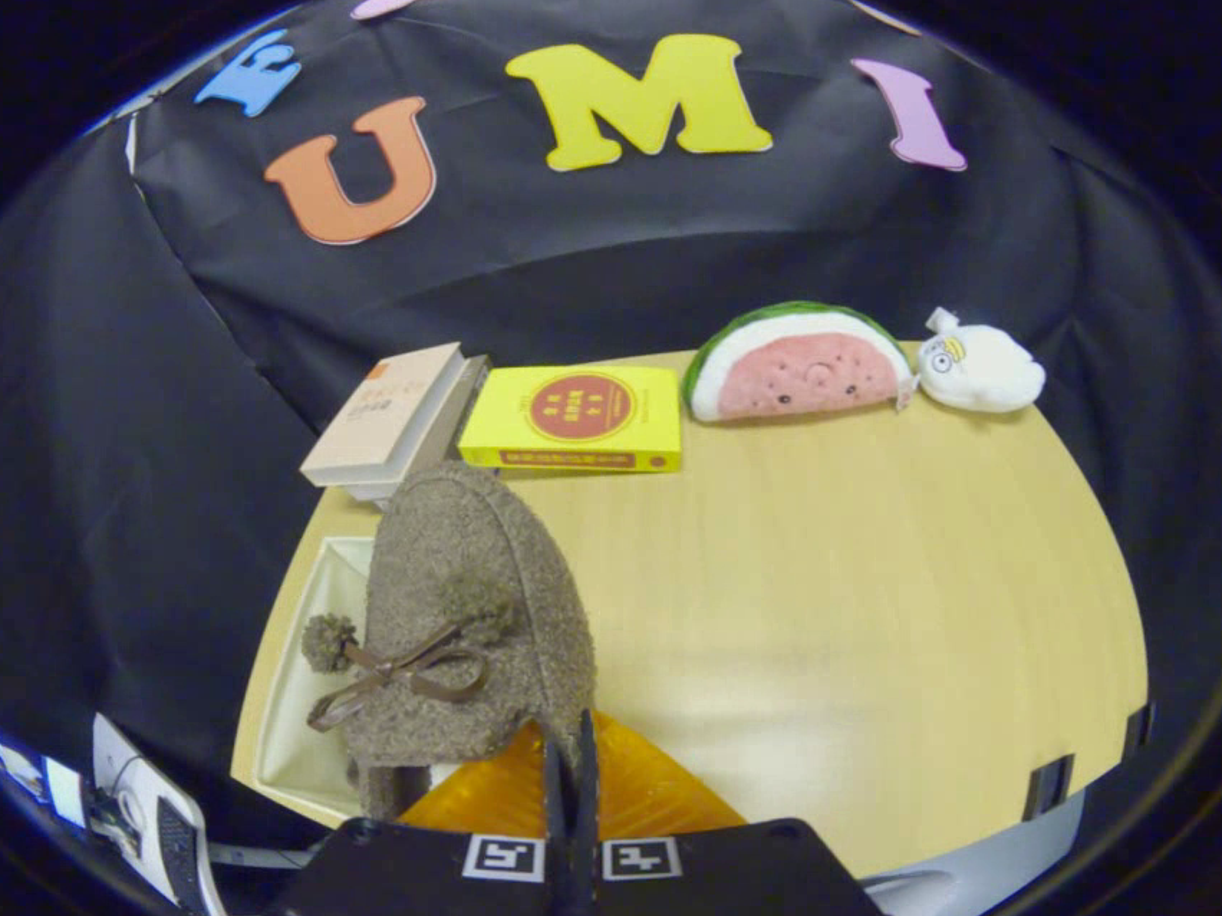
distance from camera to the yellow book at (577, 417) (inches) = 22.0
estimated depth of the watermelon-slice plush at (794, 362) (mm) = 483
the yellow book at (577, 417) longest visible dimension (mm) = 264
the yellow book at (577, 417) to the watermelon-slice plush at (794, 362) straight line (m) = 0.276
